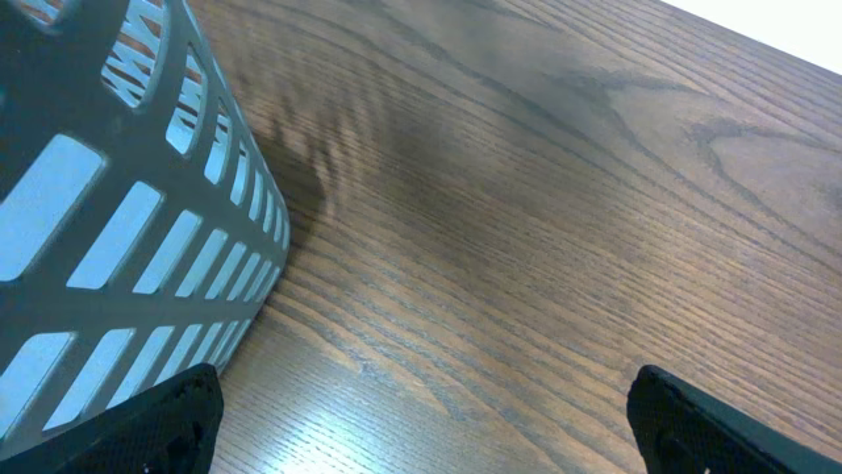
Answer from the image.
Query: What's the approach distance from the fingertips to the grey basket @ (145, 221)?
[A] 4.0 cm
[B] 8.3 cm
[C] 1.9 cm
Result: [C] 1.9 cm
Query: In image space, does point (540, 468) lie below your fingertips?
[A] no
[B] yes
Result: [B] yes
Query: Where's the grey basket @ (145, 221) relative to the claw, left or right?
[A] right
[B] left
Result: [B] left
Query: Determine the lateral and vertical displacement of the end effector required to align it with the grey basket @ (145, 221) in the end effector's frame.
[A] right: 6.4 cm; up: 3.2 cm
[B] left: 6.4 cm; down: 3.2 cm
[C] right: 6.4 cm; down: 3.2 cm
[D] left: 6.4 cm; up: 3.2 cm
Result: [D] left: 6.4 cm; up: 3.2 cm
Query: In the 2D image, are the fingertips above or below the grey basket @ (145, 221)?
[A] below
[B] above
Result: [A] below
